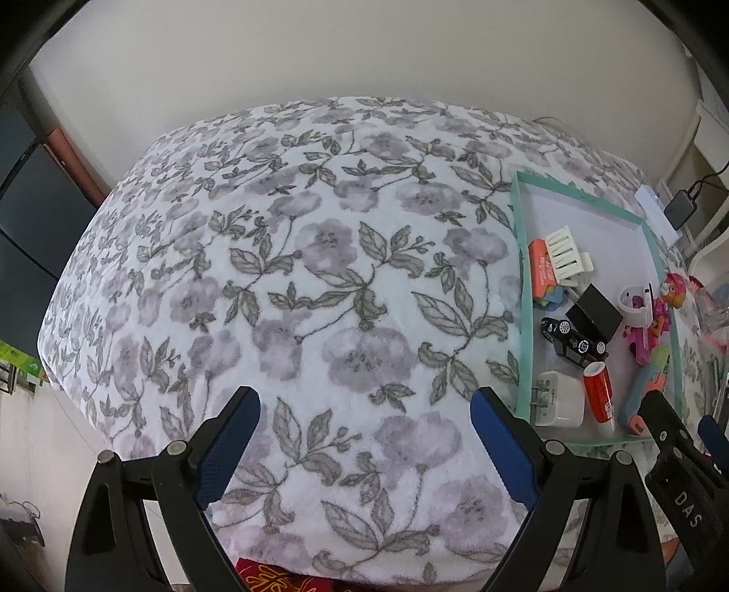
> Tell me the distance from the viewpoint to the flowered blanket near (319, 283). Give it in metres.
0.265 metres.
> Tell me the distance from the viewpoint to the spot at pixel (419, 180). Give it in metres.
0.309 metres.
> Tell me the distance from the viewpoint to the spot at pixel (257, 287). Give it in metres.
0.272 metres.
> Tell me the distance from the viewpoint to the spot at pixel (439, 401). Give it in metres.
0.210 metres.
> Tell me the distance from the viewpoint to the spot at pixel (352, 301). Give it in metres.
0.254 metres.
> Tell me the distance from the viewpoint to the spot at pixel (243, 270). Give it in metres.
0.282 metres.
